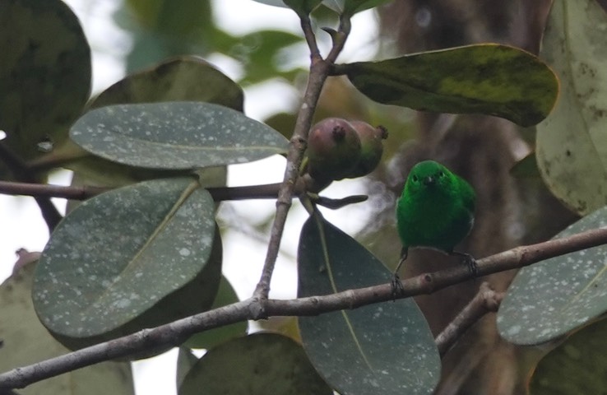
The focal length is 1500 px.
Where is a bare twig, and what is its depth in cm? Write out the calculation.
Position in the image: (298, 151)
Edges: (256, 317), (342, 18)
Size in the image = √((342 - 256)² + (317 - 18)²) = 311 px
Actual size ≈ 15.9 cm
Depth = focal length · actual size / size in the image = 1500 · 15.9 / 311 = 76.7 cm
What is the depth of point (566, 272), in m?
0.78
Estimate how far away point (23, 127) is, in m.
0.85
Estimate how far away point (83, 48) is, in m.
0.85
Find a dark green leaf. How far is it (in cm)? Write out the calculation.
Position in the image: (175, 136)
Edges: (71, 131), (287, 141)
Size in the image = √((287 - 71)² + (141 - 131)²) = 216 px
Actual size ≈ 11.5 cm
Depth = focal length · actual size / size in the image = 1500 · 11.5 / 216 = 79.9 cm
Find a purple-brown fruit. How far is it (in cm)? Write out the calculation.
Position in the image: (332, 149)
Edges: (326, 179), (339, 118)
Size in the image = √((339 - 326)² + (179 - 118)²) = 62 px
Actual size ≈ 3.2 cm
Depth = focal length · actual size / size in the image = 1500 · 3.2 / 62 = 77.4 cm
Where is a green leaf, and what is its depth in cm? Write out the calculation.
Position in the image: (463, 81)
Edges: (338, 68), (557, 88)
Size in the image = √((557 - 338)² + (88 - 68)²) = 220 px
Actual size ≈ 11.3 cm
Depth = focal length · actual size / size in the image = 1500 · 11.3 / 220 = 77.0 cm
